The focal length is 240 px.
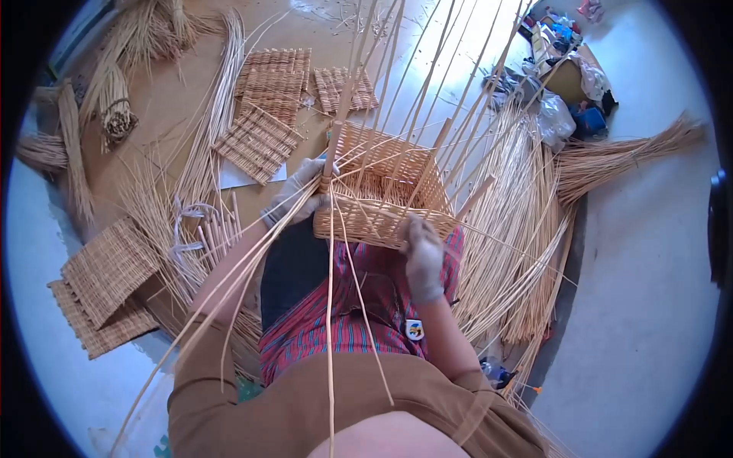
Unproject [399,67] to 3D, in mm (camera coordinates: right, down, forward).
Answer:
(186, -935, 1119)

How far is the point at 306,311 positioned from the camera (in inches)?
18.07

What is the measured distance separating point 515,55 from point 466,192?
5.840 feet

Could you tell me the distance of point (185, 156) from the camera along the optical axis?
2.370 feet

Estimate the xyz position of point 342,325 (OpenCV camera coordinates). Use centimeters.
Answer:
(-5.3, 20.1, 46.0)

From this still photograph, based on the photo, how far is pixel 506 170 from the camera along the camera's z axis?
1152 mm

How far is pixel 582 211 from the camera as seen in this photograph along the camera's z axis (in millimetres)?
1238

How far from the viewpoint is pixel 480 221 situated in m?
1.035

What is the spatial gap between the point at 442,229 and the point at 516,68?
2.014 metres

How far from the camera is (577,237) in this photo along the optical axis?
1.211 m

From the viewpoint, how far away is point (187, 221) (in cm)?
72.4

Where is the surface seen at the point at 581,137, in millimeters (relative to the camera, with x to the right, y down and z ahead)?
(2072, -885, 1431)

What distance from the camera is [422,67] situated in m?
1.176

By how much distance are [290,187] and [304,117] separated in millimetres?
667

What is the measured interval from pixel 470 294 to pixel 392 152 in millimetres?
743

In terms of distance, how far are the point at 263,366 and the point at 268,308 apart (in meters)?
0.136

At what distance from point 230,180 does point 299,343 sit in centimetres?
68.3

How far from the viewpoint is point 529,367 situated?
3.219ft
